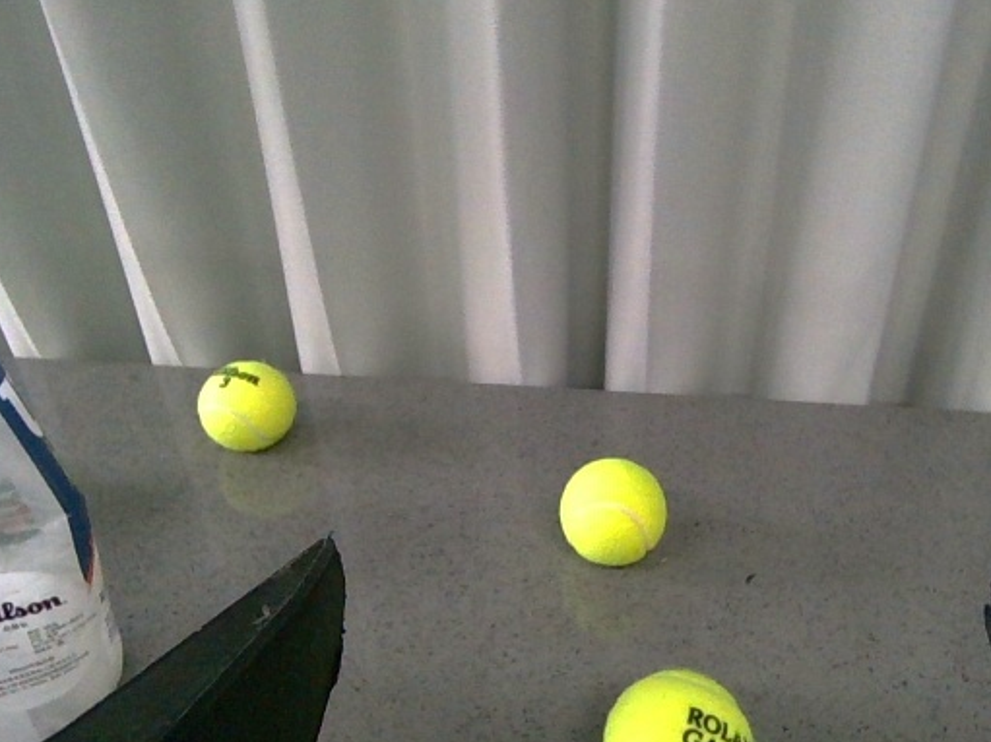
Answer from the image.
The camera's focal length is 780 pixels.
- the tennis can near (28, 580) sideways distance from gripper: 0.244 metres left
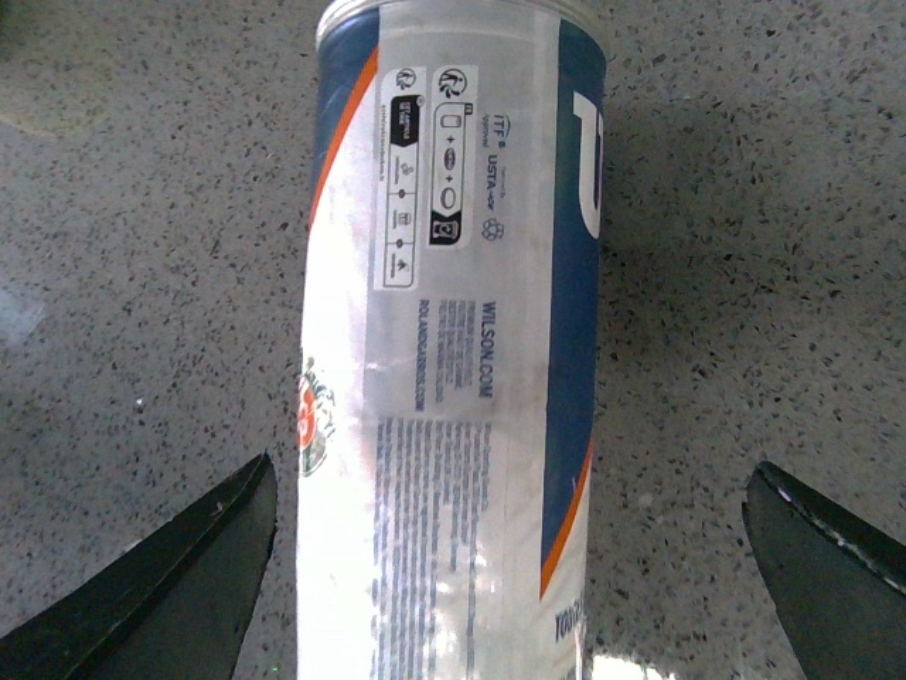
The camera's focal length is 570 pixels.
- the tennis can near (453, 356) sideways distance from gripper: 0.008 metres left
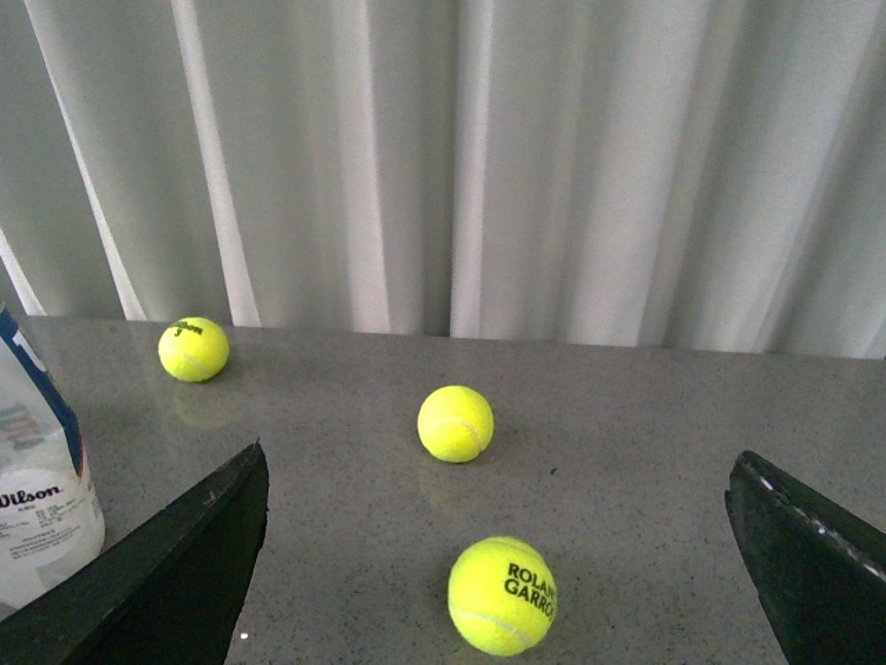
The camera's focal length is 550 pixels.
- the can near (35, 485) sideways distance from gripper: 0.250 metres left
